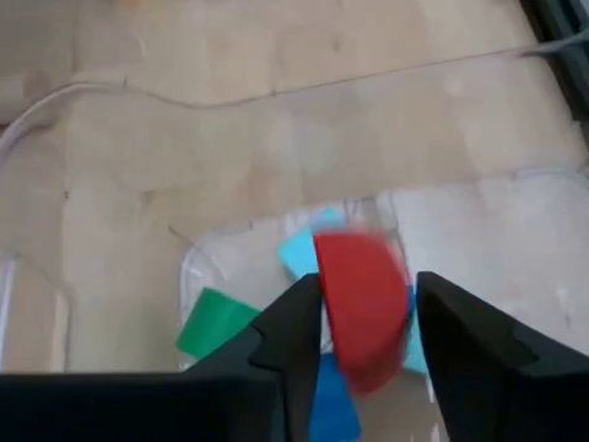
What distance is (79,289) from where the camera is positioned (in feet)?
0.729

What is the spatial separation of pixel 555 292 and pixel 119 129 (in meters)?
0.263

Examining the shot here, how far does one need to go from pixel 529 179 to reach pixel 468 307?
0.524 feet

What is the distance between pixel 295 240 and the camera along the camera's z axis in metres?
0.191

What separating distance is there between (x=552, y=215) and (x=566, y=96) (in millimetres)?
76

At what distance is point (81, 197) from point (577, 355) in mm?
252

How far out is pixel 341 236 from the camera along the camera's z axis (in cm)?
10.3

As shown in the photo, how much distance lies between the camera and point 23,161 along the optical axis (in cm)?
25.9

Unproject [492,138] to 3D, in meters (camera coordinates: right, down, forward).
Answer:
(0.113, -0.047, 0.217)

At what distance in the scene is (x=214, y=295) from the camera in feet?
0.609

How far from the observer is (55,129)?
26.4cm

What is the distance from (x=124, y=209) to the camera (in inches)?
9.30

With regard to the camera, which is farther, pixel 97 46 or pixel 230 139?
pixel 97 46

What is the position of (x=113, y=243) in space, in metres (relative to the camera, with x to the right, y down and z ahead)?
(-0.099, 0.013, 0.229)

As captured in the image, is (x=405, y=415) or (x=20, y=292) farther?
(x=20, y=292)

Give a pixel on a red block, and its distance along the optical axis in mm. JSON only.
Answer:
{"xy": [361, 306], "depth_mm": 95}

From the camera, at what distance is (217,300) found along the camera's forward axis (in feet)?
0.602
